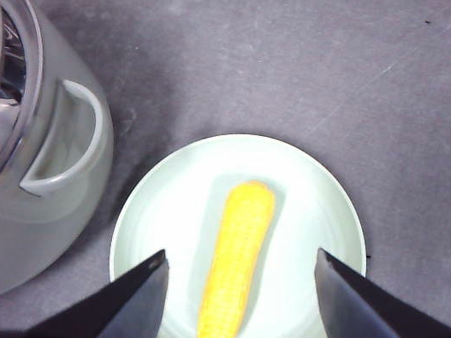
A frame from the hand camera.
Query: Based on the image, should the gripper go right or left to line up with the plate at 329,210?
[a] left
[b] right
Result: [b] right
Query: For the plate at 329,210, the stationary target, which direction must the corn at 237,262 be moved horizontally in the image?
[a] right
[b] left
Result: [a] right
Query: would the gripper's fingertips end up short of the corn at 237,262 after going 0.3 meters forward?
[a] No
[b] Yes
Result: [a] No
